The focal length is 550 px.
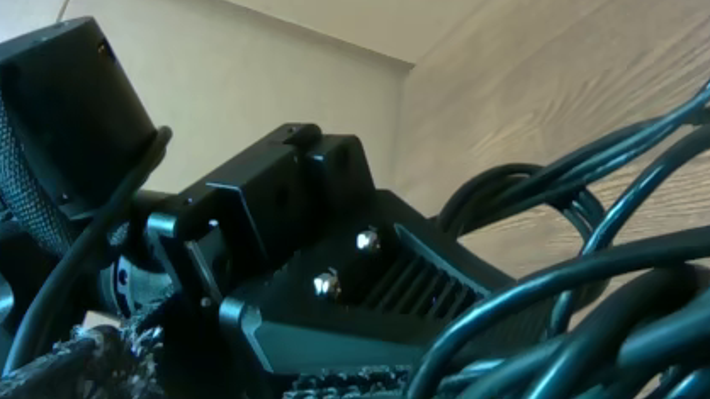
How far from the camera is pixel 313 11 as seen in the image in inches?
39.65

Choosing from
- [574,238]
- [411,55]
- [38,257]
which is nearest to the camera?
[38,257]

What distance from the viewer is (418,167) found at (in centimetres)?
101.0

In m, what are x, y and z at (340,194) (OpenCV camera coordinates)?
(-0.004, -0.002, 0.175)

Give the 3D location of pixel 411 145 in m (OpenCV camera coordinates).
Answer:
(0.113, -0.107, 1.069)

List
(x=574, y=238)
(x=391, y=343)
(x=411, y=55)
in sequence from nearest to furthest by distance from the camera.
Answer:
1. (x=391, y=343)
2. (x=574, y=238)
3. (x=411, y=55)

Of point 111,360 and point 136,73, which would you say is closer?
point 111,360

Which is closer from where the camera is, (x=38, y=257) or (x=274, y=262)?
(x=274, y=262)

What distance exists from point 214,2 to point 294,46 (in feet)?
0.564

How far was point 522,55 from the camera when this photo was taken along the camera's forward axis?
0.745 metres

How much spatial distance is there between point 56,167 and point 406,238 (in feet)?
0.376

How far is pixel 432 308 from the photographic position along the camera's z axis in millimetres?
153

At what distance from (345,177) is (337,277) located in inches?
1.36

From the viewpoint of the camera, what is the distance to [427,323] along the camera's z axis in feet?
0.468

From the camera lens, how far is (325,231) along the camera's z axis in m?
0.173

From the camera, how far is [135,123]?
201 mm

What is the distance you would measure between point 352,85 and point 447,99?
0.262 metres

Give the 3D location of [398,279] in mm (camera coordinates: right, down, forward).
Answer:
(13, 23, 164)

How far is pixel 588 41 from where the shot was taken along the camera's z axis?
2.007 feet

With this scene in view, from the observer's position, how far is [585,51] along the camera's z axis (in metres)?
0.615

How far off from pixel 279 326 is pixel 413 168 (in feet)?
2.979

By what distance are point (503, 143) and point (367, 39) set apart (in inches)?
17.16

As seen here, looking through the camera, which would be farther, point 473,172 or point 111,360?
point 473,172
